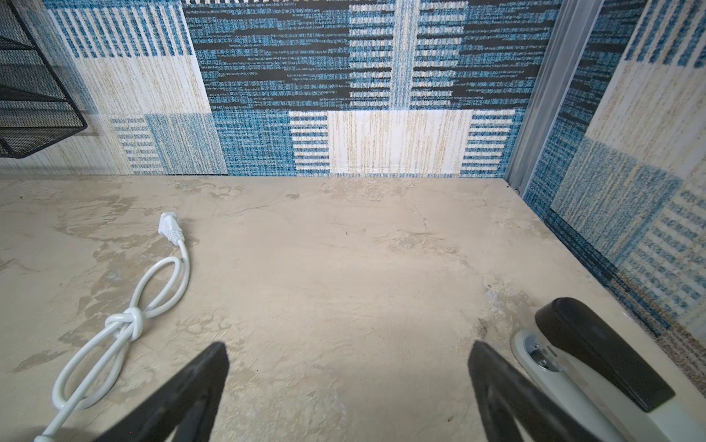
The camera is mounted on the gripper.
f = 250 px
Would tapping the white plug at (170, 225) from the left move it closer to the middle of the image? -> yes
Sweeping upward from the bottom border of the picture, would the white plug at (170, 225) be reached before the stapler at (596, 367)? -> no
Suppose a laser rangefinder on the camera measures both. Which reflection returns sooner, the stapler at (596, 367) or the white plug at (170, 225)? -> the stapler
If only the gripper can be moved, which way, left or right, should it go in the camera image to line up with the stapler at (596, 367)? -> right
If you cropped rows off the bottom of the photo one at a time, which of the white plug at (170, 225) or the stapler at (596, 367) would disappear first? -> the stapler
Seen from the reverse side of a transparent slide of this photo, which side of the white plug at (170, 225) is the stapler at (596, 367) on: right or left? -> left
